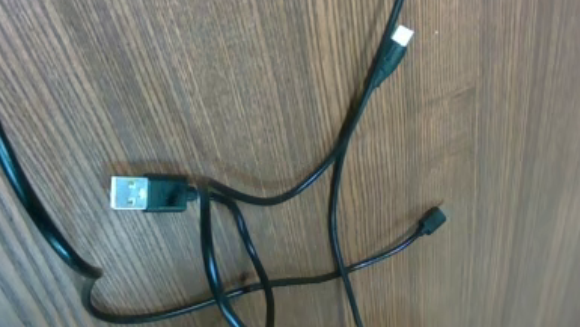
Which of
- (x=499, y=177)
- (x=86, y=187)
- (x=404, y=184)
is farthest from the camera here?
(x=499, y=177)

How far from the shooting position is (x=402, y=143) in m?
0.256

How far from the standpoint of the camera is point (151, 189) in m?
0.187

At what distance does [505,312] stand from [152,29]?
1.212ft

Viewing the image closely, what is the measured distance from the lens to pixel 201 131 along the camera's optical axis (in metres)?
0.193

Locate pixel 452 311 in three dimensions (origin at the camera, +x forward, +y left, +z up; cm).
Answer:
(35.6, -12.1, -11.0)

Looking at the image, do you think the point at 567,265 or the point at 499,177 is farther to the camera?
the point at 567,265

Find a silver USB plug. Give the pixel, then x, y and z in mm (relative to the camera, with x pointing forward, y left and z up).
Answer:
(143, 192), at (186, 56, -11)

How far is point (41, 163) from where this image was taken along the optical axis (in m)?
0.167

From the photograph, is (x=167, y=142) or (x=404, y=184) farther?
(x=404, y=184)

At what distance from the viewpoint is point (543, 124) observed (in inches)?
12.52

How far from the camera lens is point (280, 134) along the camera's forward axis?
21.4 centimetres

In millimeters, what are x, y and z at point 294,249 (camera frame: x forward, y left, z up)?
(246, -2, -44)

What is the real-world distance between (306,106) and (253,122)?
26 mm

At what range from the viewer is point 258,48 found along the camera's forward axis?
19.3 cm

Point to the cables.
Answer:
(249, 241)

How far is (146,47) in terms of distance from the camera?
0.170 metres

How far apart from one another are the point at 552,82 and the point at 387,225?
0.139m

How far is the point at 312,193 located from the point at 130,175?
0.089 meters
